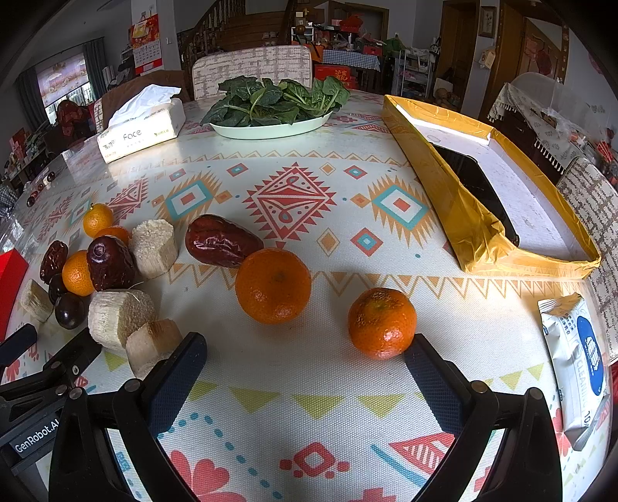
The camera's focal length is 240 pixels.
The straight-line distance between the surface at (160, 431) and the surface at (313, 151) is 26.3 centimeters.
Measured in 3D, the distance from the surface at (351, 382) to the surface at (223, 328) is 7.3 centimeters.
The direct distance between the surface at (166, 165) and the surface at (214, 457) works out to 29.3 centimeters.
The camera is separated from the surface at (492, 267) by 12.2 centimeters.
